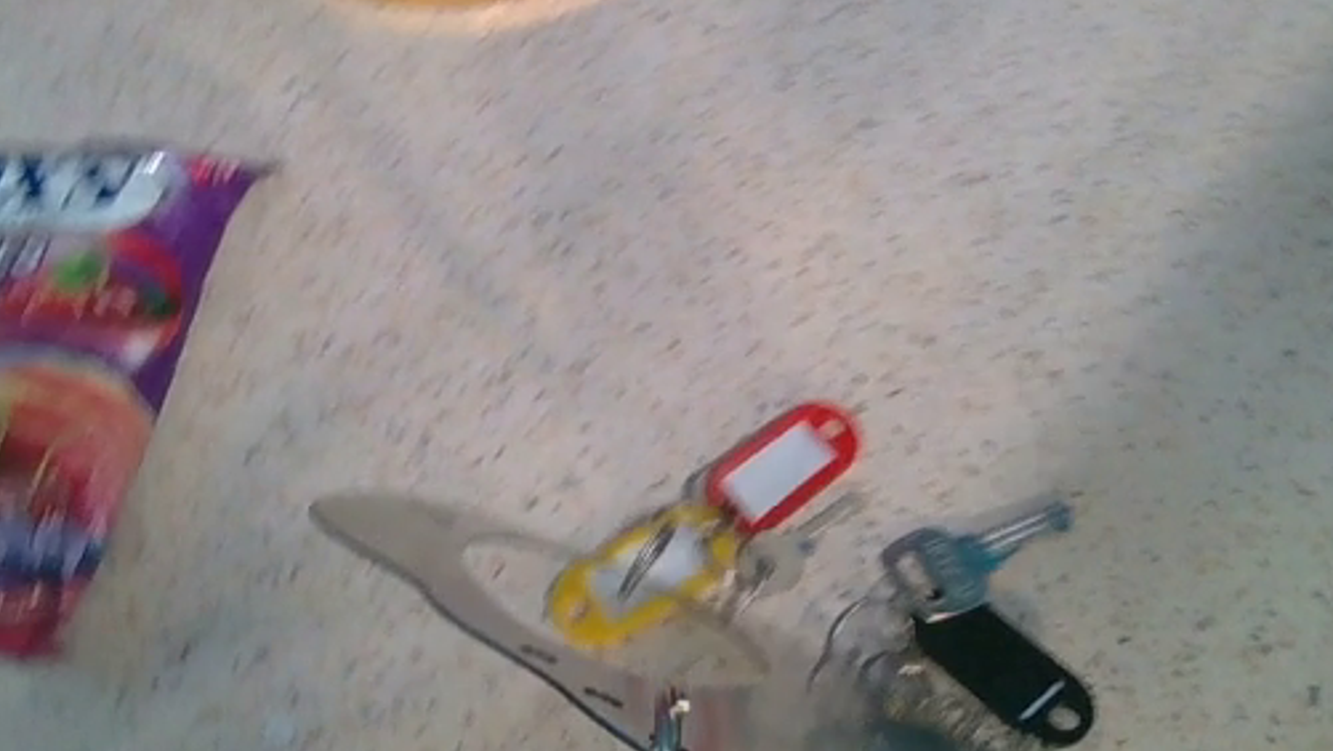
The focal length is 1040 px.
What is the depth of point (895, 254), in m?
0.311
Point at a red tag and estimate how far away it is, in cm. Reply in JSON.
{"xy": [778, 467], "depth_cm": 27.3}
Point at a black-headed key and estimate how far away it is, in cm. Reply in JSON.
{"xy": [1001, 667], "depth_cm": 24.7}
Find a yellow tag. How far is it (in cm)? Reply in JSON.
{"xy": [637, 579], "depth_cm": 26.0}
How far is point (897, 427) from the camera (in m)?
0.282
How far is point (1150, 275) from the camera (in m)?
0.307
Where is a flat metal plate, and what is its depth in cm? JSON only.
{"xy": [437, 579], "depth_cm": 26.1}
